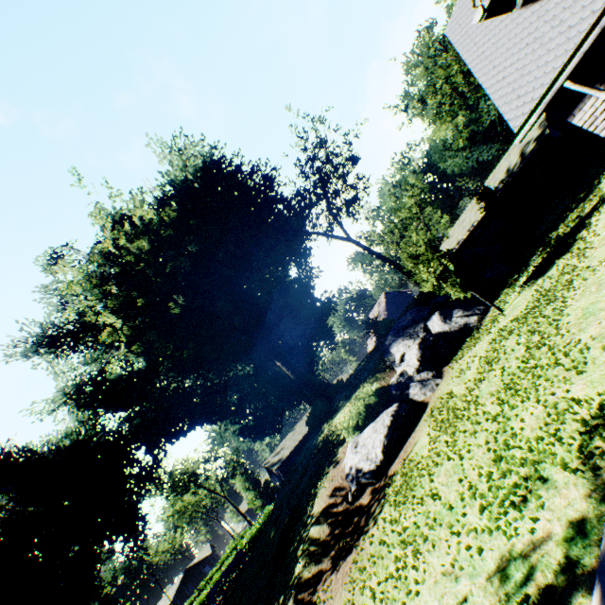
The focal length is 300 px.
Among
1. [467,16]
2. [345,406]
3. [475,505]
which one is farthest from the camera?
[345,406]

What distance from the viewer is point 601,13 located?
17.1 ft

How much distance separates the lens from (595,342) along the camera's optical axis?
5.47 metres

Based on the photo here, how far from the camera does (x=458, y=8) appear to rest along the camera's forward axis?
396 inches

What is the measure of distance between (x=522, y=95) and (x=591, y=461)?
7424mm

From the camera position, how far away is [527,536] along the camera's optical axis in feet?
12.8

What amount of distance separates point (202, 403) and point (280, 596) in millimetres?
20766

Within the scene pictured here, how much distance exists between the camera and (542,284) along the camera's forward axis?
10.6 metres

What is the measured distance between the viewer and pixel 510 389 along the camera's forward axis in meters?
7.14

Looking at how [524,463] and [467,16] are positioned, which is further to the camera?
[467,16]

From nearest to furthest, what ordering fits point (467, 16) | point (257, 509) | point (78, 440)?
point (467, 16), point (78, 440), point (257, 509)

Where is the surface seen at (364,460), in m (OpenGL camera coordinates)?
(2.41, -6.16, -11.77)

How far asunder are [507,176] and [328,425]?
34.3m

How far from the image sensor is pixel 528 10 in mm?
6875

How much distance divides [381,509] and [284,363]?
18.2 m

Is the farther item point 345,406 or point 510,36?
point 345,406

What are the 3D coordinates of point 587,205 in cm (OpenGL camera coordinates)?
(1208, 411, -1282)

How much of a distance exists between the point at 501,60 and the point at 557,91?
8.23 feet

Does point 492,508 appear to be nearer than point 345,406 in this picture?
Yes

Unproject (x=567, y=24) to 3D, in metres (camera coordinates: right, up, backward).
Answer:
(5.11, 5.37, -5.83)

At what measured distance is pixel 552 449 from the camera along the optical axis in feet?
15.0

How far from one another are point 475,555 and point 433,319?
1276cm

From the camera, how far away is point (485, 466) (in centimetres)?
586
